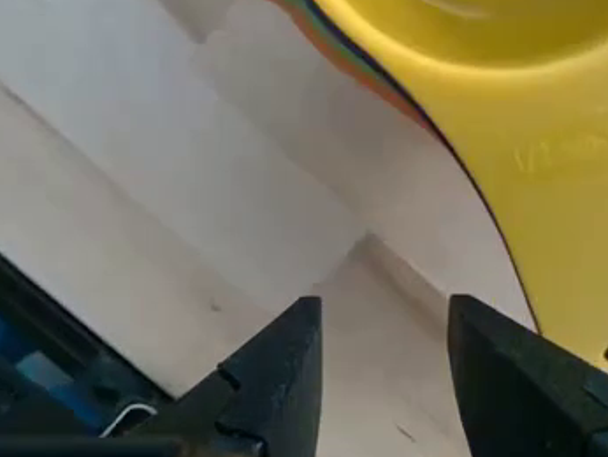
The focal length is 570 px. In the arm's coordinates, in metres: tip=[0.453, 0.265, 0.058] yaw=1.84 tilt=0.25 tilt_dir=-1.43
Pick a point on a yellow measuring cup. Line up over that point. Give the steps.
Yellow measuring cup: at (508, 51)
Spot straight below the gripper: (426, 222)
Error right in the picture ≈ 0.016 m
Error up in the picture ≈ 0.048 m
Picture right, in the arm's axes = (cos(yaw), sin(yaw)) = (cos(1.84), sin(1.84)) = (-0.266, 0.964)
Picture up, in the arm's axes = (-sin(yaw), cos(yaw)) = (-0.964, -0.266)
Move = error right · picture right + error up · picture up = 0.016 · (-0.266, 0.964) + 0.048 · (-0.964, -0.266) = (-0.051, 0.003) m
Goal = tip + move = (0.453, 0.265) + (-0.051, 0.003) = (0.402, 0.268) m
Distance to move = √((-0.051)² + 0.003²) = 0.051 m
Already lined up (within 0.02 m)? 0.051 ≥ 0.02, so no
